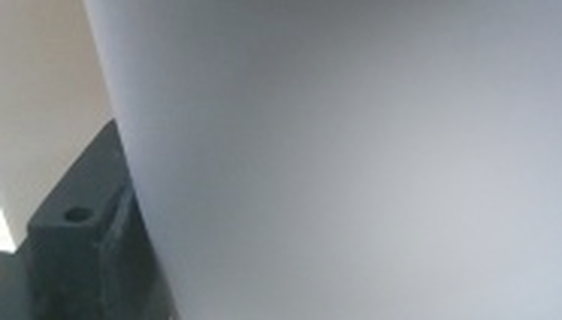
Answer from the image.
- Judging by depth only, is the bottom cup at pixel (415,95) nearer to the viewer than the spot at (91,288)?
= yes
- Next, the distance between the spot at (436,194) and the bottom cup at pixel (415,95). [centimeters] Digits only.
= 1.1
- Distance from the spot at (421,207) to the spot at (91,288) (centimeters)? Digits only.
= 3.9
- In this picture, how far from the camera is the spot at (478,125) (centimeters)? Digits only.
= 5.0
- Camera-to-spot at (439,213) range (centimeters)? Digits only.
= 5.6
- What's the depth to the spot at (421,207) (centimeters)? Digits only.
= 5.6
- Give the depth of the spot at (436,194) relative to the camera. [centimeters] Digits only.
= 5.5
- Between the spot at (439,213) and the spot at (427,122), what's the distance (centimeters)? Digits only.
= 1.0
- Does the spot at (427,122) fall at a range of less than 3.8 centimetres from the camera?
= no
